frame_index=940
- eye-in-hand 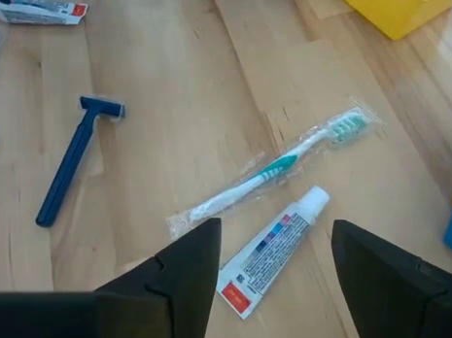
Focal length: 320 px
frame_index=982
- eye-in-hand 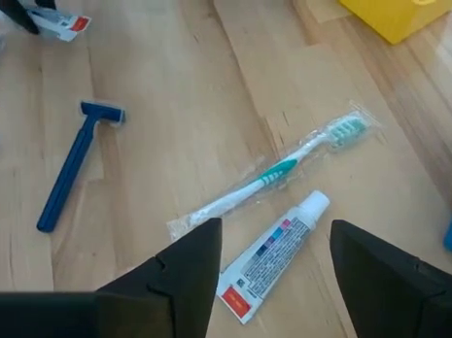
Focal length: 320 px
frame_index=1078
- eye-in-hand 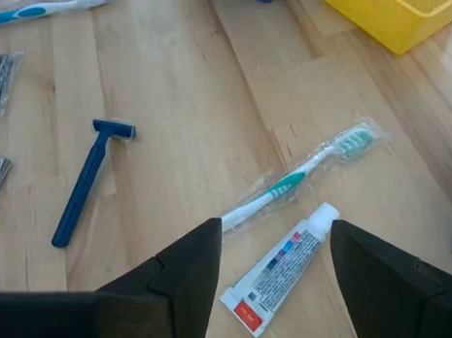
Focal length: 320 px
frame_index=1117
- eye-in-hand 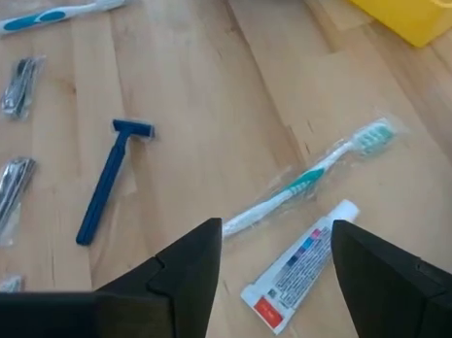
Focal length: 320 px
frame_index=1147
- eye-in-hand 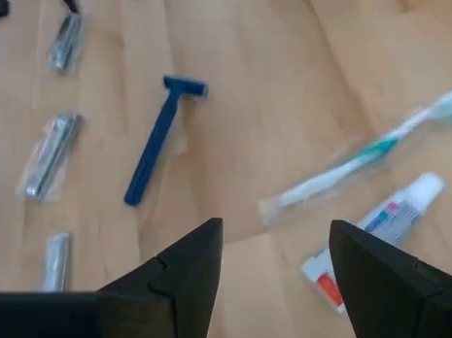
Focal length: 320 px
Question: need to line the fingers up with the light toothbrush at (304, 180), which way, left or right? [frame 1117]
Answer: right

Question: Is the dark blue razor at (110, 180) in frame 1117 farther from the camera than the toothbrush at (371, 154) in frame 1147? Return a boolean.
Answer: true

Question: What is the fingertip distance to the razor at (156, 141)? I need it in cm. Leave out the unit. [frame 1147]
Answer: 16.6

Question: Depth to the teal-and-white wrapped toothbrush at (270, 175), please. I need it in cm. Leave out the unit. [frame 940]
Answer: 24.5

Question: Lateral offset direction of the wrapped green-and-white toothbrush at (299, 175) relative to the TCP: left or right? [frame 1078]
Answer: right

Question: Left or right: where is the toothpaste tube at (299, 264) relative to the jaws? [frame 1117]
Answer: right

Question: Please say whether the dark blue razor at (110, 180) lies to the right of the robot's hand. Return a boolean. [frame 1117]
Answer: false

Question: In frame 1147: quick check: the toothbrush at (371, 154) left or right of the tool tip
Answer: right

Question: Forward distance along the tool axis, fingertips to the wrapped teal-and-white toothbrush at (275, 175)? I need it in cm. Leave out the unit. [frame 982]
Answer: 13.5

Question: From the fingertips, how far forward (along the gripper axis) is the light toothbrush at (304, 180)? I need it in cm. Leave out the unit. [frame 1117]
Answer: 13.5

